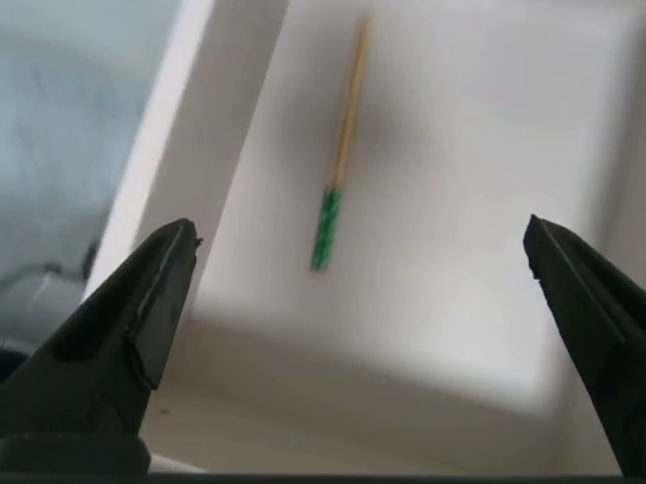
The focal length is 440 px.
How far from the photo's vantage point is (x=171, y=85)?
219mm

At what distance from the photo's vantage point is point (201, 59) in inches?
8.93

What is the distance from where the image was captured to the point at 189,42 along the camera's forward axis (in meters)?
0.220

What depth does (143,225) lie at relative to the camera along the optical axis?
0.714 feet
